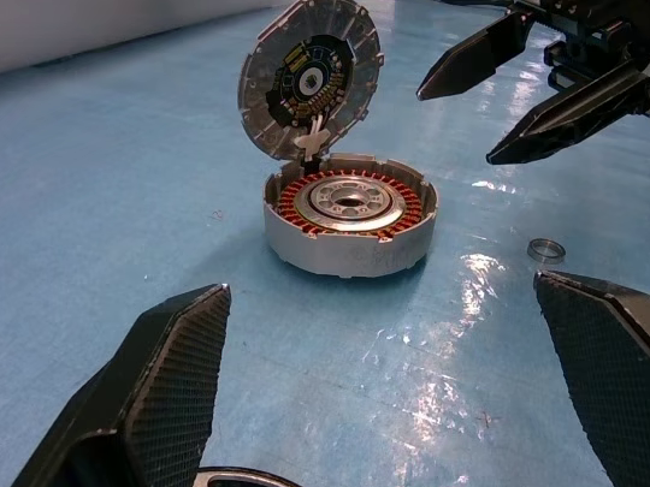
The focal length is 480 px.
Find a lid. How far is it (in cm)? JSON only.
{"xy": [311, 69], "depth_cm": 23.4}
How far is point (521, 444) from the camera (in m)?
0.17
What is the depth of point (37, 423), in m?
0.16
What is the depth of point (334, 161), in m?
0.28
